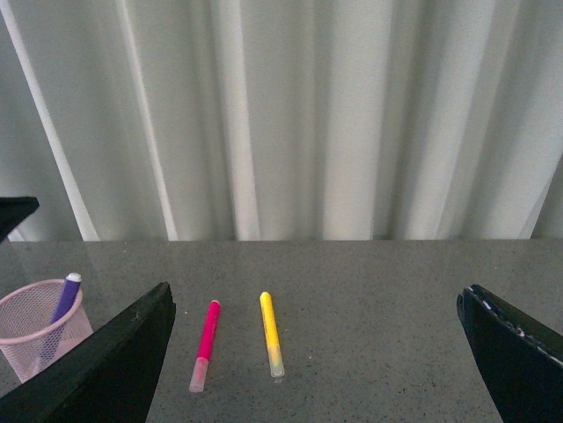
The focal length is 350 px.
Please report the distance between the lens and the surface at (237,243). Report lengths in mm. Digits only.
644
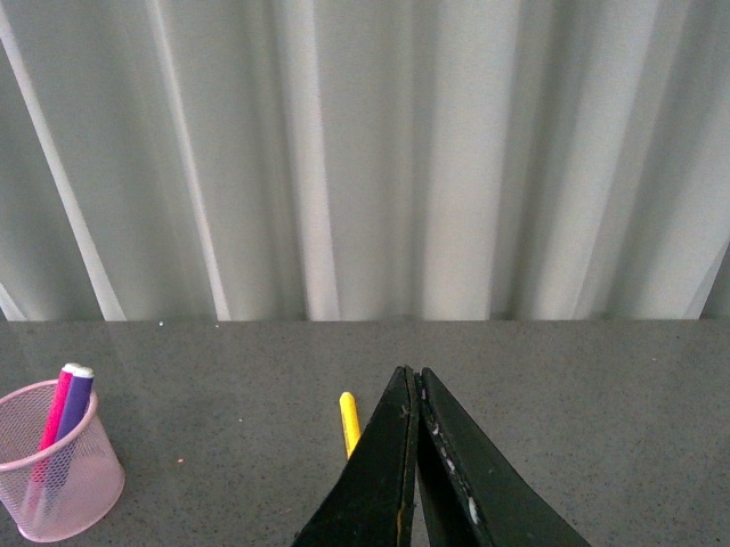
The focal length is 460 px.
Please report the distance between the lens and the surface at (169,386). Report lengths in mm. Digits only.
522
